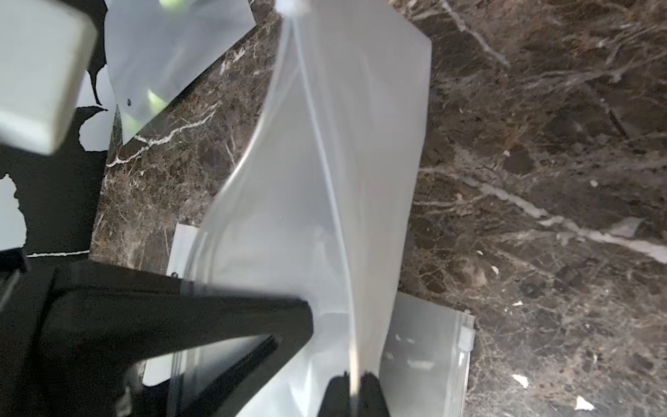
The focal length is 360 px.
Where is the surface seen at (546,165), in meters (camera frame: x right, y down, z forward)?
(0.119, -0.023, 0.192)

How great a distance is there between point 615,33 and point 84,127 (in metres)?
0.684

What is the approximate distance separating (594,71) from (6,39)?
23.4cm

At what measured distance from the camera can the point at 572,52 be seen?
0.619ft

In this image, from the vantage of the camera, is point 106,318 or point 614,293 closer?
point 106,318

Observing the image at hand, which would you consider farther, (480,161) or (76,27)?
(480,161)

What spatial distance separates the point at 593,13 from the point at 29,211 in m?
0.696

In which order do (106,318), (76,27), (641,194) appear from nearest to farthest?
(76,27) → (106,318) → (641,194)

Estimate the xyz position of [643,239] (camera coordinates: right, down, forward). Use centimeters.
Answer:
(14.8, 1.3, 16.4)

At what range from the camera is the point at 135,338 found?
0.095m

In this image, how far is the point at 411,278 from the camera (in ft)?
0.770

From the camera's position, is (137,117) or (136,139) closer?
(137,117)

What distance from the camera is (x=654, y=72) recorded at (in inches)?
6.55

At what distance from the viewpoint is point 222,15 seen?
0.363 meters

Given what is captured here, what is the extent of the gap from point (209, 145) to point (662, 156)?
379 millimetres

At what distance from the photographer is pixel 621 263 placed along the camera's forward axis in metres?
0.169

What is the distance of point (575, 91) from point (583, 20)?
38 millimetres

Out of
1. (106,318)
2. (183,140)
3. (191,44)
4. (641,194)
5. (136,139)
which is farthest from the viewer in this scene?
(136,139)

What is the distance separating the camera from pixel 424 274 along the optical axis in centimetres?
22.9

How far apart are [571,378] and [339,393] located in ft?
0.505

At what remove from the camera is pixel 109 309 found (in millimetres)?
95

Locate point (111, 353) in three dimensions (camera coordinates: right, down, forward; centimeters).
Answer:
(-5.4, 3.3, 9.1)

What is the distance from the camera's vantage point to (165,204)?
1.436 ft
